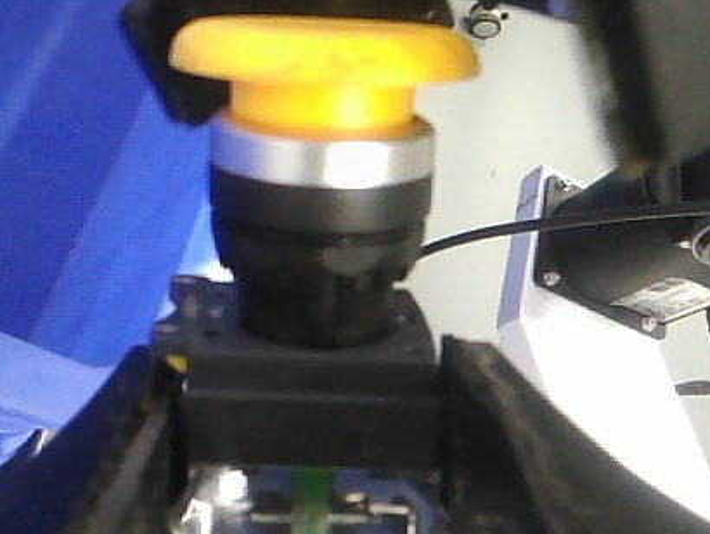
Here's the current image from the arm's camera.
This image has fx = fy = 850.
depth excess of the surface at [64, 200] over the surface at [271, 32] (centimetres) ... 28.6
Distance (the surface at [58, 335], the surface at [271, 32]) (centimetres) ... 26.1
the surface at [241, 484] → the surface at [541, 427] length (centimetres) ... 3.9
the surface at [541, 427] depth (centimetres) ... 9.5
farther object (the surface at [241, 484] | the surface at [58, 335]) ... surface at [58, 335]
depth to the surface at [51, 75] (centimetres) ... 39.5
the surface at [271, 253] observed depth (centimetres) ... 10.4
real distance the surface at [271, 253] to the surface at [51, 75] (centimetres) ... 33.3
